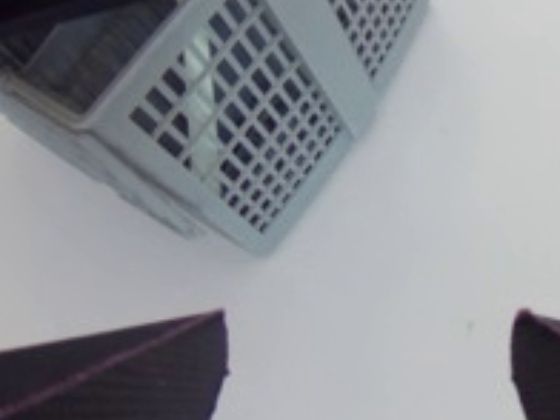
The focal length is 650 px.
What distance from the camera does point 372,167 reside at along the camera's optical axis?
0.867ft

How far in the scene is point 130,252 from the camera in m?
0.302

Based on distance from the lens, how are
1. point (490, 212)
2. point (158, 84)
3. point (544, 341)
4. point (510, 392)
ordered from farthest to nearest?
point (490, 212) → point (510, 392) → point (158, 84) → point (544, 341)

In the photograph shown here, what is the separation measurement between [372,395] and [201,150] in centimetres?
10.5

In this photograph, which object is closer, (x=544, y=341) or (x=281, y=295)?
(x=544, y=341)

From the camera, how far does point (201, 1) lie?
17.7 cm

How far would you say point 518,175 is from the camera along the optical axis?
23.5 cm

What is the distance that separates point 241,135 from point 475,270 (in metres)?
0.097

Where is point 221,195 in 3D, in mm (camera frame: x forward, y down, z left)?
(224, -5, 20)

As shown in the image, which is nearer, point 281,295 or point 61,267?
point 281,295

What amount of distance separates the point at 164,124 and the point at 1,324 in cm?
19.5

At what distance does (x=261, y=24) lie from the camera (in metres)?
0.199

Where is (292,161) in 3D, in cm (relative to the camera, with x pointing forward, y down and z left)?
(24.3, -1.8, -0.5)

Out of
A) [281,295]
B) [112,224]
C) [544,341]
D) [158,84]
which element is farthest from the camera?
[112,224]

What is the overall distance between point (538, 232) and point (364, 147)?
82mm

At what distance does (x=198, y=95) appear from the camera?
195 millimetres

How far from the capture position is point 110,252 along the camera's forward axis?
1.007 feet

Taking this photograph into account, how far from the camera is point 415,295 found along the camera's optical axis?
23.4 cm

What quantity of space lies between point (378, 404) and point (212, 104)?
0.119 meters

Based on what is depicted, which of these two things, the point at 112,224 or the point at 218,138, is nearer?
the point at 218,138

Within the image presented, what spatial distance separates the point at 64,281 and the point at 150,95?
0.164 meters

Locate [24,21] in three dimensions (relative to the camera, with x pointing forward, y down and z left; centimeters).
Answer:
(16.2, -4.9, 7.1)

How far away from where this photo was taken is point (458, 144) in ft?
0.824
